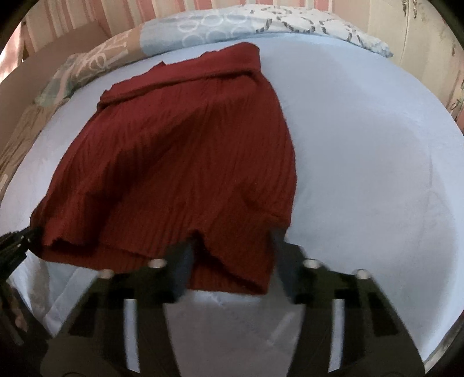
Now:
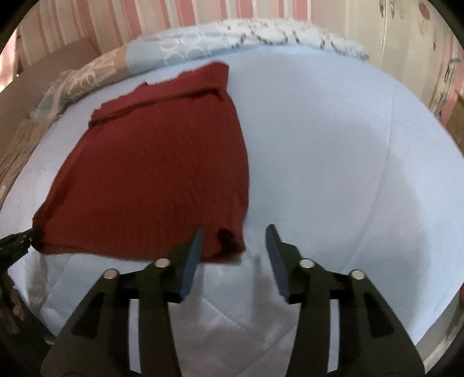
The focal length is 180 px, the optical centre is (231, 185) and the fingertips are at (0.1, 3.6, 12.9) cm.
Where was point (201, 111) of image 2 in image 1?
[232, 93]
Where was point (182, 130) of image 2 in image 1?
[207, 113]
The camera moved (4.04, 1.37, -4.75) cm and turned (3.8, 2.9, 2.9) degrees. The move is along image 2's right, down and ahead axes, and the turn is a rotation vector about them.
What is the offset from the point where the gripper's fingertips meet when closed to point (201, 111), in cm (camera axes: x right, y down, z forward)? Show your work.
In image 1: (232, 93)
Lens distortion: too large to triangulate
Depth by eye ≈ 30.6 cm
Right of the camera ≈ -5.6 cm
Down from the camera ≈ -13.6 cm
From the fingertips = (right, down, depth) - fingertips = (-5.6, -13.6, 30.6) - (0.1, 3.6, 12.9) = (-5.7, -17.2, 17.7) cm
Would closing now pinch that exact spot? no
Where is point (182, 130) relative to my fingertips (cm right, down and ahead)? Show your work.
In image 1: (207, 113)
Lens distortion: too large to triangulate
Depth by eye ≈ 27.2 cm
Right of the camera ≈ -8.0 cm
Down from the camera ≈ -8.9 cm
From the fingertips = (right, down, depth) - fingertips = (-8.0, -8.9, 27.2) - (0.1, 3.6, 12.9) = (-8.1, -12.5, 14.3) cm
Would closing now pinch that exact spot? no
